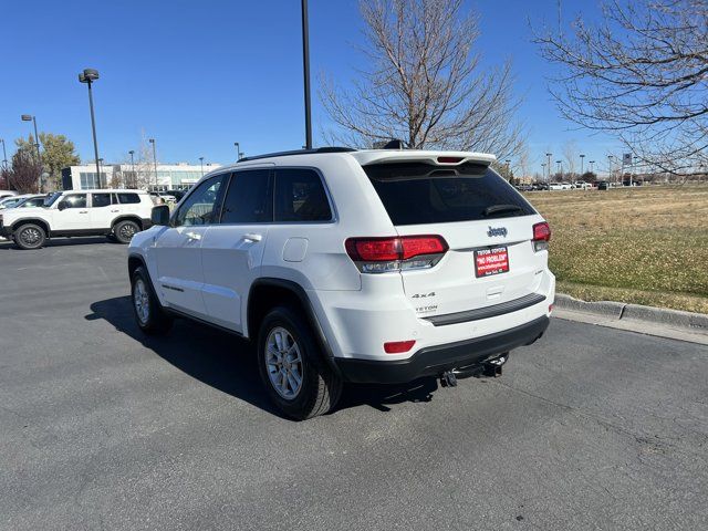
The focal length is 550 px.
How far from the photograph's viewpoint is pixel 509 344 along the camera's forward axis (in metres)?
3.62

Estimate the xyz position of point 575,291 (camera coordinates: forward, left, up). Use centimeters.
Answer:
(730, -295, -35)

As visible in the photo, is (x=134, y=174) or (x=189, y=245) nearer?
(x=189, y=245)

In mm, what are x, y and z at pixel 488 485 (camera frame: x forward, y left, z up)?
(2963, -726, -1186)

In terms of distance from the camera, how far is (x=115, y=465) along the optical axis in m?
3.30

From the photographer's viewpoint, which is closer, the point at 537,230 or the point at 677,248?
the point at 537,230

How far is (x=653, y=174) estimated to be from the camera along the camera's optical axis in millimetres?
8367

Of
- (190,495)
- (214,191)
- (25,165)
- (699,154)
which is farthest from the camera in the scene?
(25,165)

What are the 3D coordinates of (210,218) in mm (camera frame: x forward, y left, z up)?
(4836, 1263, 414)

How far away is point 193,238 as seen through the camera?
16.0 feet

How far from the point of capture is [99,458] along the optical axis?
3387 mm

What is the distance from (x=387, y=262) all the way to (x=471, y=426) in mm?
1344

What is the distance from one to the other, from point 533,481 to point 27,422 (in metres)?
3.48

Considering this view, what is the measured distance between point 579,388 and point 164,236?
406 cm

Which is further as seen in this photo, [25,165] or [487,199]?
[25,165]

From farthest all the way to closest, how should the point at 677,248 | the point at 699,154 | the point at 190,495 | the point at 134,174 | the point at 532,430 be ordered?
the point at 134,174 → the point at 677,248 → the point at 699,154 → the point at 532,430 → the point at 190,495

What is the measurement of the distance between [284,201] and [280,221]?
159 mm

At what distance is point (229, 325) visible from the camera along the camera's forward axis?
4.47 metres

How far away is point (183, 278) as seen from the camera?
5109mm

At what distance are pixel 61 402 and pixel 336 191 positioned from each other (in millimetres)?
2825

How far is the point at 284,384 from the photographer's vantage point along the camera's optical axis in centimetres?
392

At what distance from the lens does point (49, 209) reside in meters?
17.8

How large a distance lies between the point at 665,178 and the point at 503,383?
19.1ft
